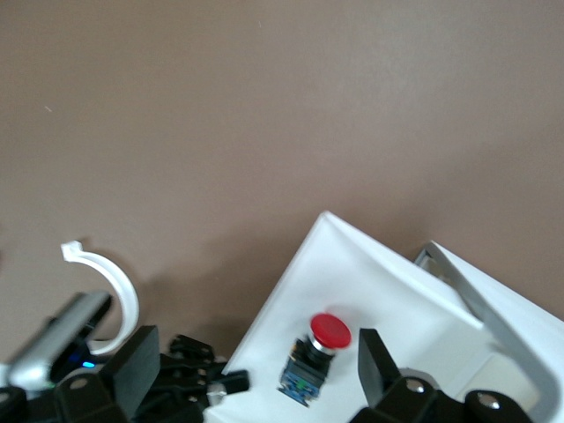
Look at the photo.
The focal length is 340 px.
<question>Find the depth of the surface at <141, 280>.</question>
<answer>Approx. 516 millimetres</answer>
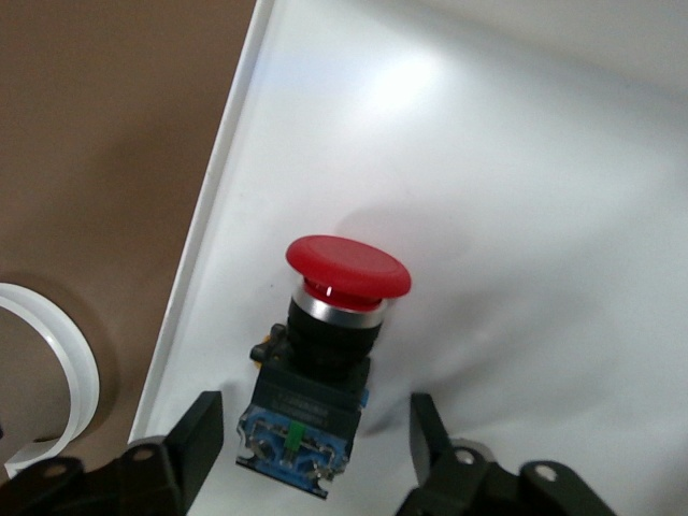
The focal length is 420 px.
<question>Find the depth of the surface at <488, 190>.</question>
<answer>Approx. 149 millimetres</answer>
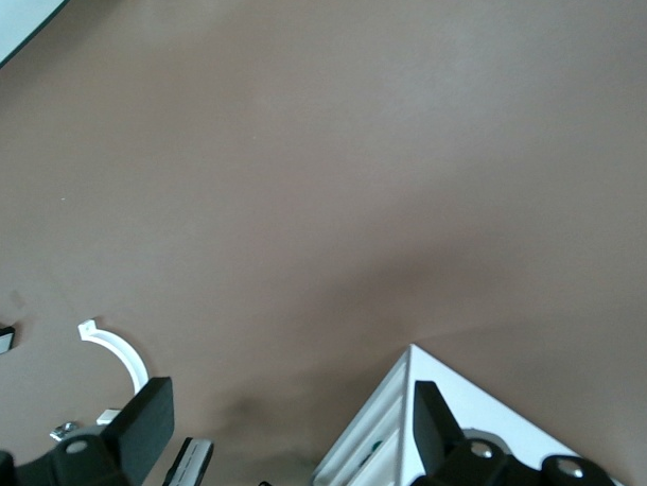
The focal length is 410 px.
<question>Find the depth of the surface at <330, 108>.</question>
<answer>Approx. 491 millimetres</answer>
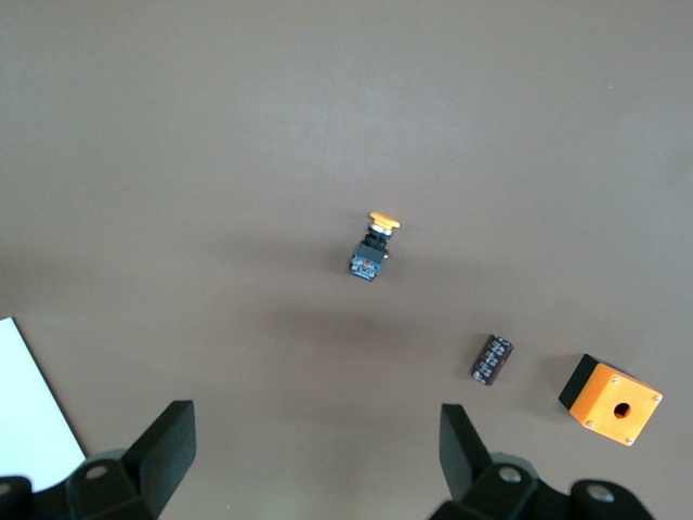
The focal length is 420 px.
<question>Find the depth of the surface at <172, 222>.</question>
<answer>Approx. 531 millimetres</answer>
